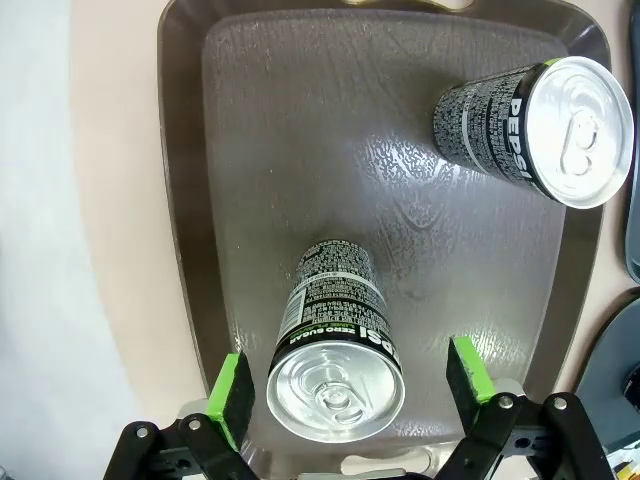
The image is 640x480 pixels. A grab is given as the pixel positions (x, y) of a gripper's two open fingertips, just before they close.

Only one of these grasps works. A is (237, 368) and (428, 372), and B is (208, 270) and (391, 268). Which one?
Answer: A

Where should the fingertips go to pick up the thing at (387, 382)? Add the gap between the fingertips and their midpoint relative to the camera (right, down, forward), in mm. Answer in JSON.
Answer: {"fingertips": [[251, 350], [417, 347]], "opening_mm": 74, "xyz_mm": [6, 46, 154]}

